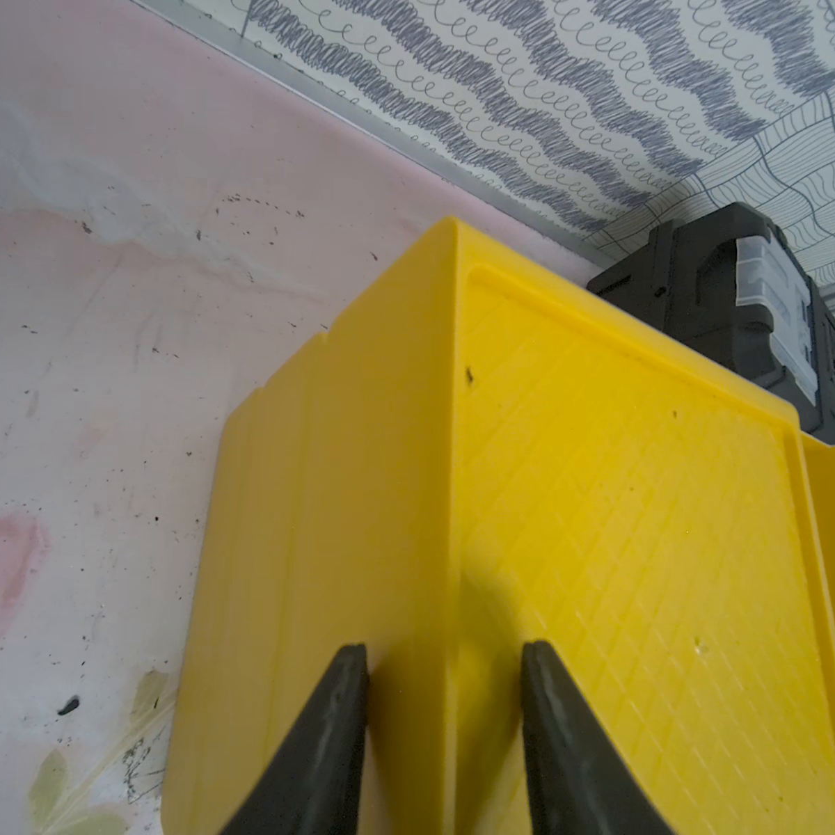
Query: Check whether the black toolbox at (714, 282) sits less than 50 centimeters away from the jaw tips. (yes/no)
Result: yes
